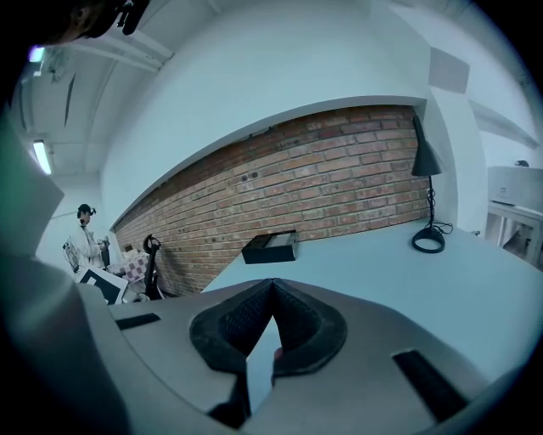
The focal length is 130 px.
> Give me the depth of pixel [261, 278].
485 mm
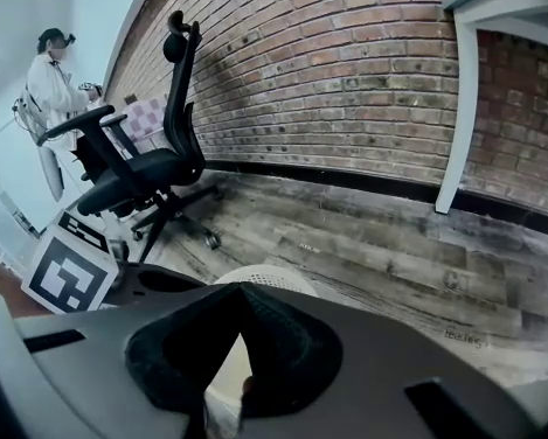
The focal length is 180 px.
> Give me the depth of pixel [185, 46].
463 mm
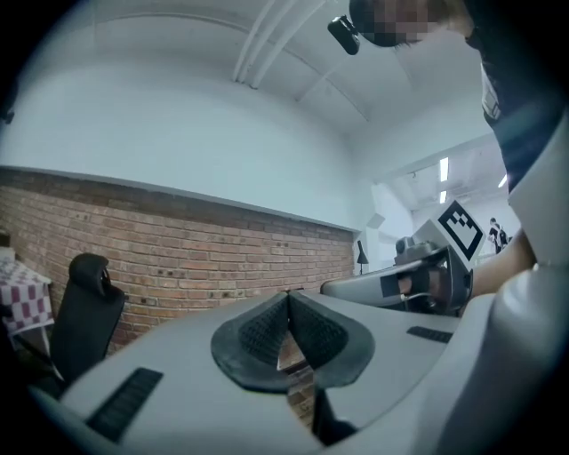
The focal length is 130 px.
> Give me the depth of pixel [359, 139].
1782 mm
